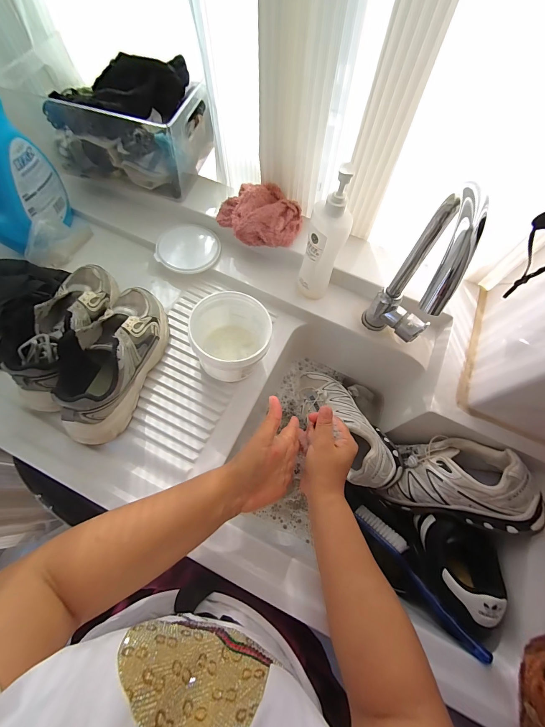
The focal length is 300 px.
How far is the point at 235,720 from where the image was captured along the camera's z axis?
20.4cm

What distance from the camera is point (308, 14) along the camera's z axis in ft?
1.184

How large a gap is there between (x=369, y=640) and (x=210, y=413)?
0.335m

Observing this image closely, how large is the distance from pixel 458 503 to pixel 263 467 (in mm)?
329

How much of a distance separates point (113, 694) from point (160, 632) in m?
0.052

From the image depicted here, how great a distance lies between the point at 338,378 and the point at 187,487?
0.425 meters

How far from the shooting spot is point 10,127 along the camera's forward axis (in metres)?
0.496

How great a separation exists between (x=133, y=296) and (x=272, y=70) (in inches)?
15.12

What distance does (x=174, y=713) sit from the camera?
0.200 metres

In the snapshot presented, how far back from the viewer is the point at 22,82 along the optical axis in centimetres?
60.9

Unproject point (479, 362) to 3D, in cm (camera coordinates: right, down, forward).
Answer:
(34.5, -0.2, 50.0)

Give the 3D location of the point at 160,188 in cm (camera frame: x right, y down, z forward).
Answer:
(-22.5, -35.1, 59.9)

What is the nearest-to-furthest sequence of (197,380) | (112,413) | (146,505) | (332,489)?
(146,505)
(332,489)
(112,413)
(197,380)

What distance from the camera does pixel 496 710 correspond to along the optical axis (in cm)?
36.4

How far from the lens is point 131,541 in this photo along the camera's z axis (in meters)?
0.293

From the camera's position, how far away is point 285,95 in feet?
1.468

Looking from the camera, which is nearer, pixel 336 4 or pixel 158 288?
pixel 336 4

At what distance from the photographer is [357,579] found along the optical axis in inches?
12.53

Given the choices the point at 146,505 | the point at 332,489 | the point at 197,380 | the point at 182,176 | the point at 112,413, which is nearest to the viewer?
the point at 146,505

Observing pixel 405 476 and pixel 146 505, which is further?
pixel 405 476

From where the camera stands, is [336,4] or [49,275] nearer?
[336,4]

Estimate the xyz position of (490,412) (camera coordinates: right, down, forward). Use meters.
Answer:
(0.332, 0.075, 0.457)

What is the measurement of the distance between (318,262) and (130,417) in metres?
0.389
